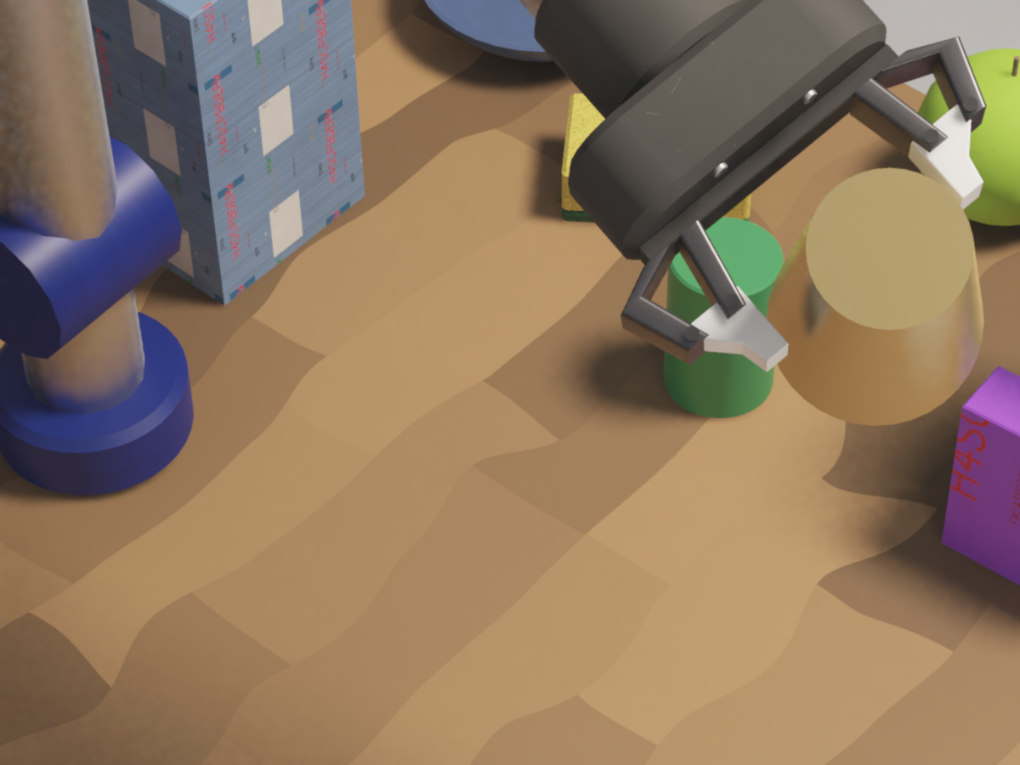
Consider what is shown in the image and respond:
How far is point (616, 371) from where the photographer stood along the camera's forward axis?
1271 mm

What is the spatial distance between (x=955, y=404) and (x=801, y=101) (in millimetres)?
427

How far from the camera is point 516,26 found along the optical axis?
1421 millimetres

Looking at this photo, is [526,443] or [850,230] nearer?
[850,230]

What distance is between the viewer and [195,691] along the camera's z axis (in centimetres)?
115.8

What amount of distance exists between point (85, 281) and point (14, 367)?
0.335 ft

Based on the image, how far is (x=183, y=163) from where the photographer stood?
125.0 cm

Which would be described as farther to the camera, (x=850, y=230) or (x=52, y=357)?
(x=52, y=357)

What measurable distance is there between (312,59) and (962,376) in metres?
0.452

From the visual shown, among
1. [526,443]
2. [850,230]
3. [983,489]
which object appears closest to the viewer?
[850,230]

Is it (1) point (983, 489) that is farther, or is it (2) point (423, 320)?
(2) point (423, 320)

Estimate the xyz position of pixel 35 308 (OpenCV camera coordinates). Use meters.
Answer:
(-0.186, -0.029, 1.143)

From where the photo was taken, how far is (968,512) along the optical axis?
118.0cm

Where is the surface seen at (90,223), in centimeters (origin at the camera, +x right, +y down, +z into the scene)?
(-16.4, -6.2, 113.9)

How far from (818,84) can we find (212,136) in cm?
43.6

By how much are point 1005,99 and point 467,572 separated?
32.0 centimetres

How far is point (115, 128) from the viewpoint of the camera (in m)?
1.273

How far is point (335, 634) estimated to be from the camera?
1176 mm

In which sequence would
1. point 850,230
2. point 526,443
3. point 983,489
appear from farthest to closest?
point 526,443, point 983,489, point 850,230

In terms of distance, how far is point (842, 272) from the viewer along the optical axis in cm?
81.7

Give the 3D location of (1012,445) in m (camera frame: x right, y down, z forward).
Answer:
(0.196, 0.025, 1.137)

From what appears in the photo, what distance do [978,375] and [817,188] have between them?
0.437 feet

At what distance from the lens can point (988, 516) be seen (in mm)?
1173
